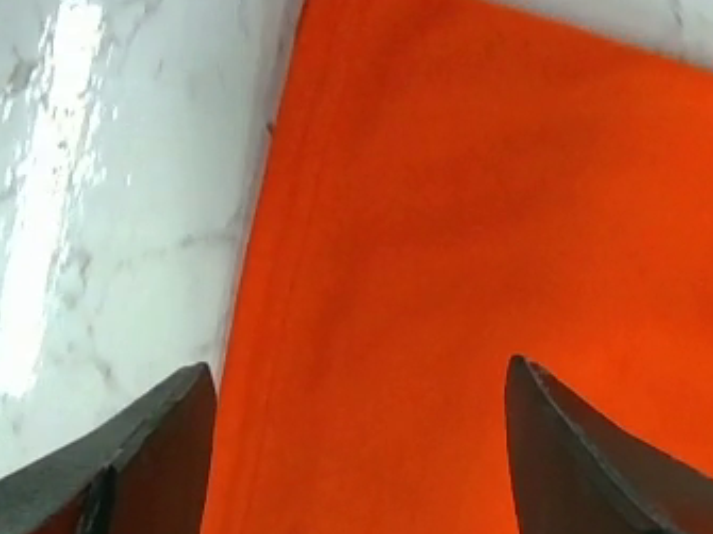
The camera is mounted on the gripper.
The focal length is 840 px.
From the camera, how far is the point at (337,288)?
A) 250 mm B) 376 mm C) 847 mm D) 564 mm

A

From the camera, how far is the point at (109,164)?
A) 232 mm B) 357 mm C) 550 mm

A

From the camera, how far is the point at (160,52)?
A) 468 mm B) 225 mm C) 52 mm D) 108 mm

B

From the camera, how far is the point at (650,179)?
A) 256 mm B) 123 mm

A

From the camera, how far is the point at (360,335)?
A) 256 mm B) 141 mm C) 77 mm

A

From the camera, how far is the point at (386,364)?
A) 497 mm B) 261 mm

B

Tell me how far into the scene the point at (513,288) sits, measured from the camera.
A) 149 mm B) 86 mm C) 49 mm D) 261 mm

D

